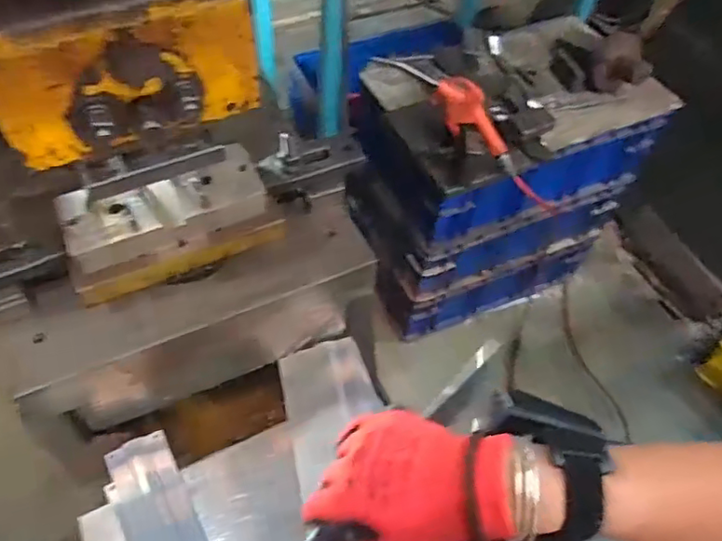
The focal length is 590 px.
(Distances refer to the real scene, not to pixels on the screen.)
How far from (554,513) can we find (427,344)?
3.321 feet

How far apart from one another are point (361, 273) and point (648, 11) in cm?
95.6

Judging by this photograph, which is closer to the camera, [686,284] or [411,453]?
[411,453]

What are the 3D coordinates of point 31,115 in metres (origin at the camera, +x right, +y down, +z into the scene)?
(-0.208, -0.097, 0.365)

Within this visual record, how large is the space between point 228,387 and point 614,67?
0.900 m

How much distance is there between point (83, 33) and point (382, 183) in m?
0.804

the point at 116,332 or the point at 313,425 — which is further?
the point at 313,425

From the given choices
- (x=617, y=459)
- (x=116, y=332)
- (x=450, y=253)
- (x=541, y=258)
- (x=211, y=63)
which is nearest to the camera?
(x=617, y=459)

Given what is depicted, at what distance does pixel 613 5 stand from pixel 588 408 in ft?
2.742

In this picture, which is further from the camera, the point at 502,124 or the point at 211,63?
the point at 502,124

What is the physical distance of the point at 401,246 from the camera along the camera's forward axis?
1155 mm

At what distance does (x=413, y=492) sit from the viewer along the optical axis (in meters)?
0.343

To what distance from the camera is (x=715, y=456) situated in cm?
32.1

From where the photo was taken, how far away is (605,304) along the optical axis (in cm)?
136.1

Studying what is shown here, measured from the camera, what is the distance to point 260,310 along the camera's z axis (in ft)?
2.072

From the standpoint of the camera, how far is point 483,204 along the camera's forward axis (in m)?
0.993

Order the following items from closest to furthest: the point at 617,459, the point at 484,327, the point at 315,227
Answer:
the point at 617,459 < the point at 315,227 < the point at 484,327

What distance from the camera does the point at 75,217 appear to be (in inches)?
21.27

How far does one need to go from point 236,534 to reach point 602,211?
36.88 inches

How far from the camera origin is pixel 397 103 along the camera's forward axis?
0.994m

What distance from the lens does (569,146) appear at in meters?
1.002

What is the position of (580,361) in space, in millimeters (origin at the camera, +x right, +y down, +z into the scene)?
(486, 203, 1326)

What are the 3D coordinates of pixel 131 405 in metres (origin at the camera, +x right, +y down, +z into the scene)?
(-0.250, 0.147, 0.631)
